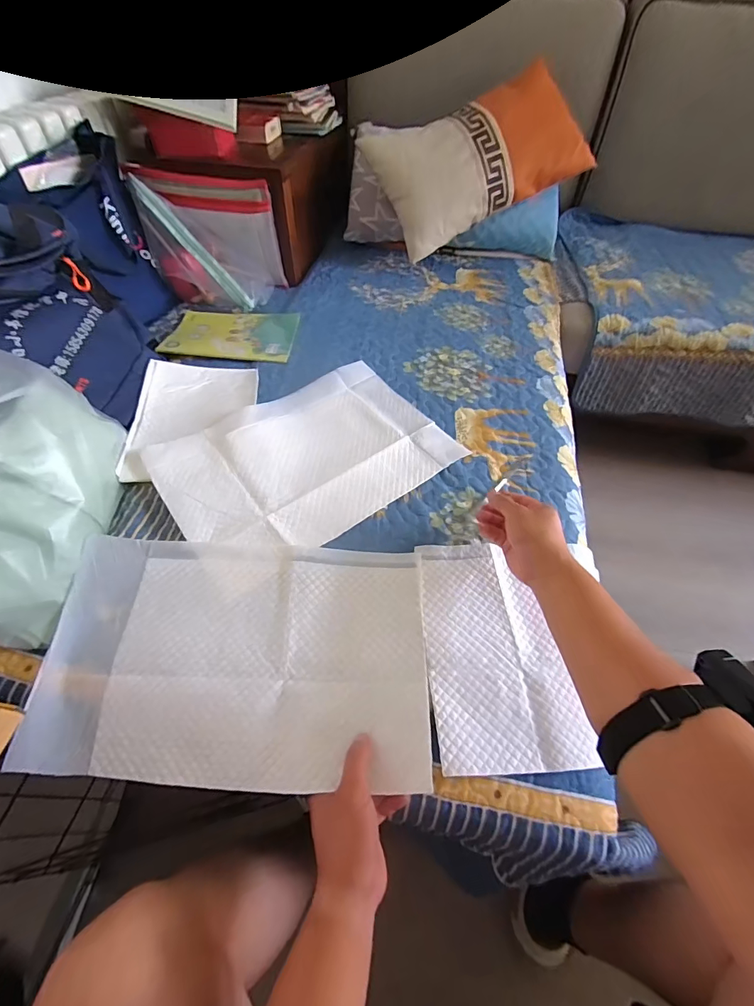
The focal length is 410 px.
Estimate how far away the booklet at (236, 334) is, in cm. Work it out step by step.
Endpoints: (164, 338), (294, 342)
Real size ≈ 27.6 cm
Apparent size = sqrt((294 - 164)^2 + (342 - 338)^2) = 130 px
Distance = focal length * real size / apparent size = 410 * 27.6 / 130 = 87.0 cm
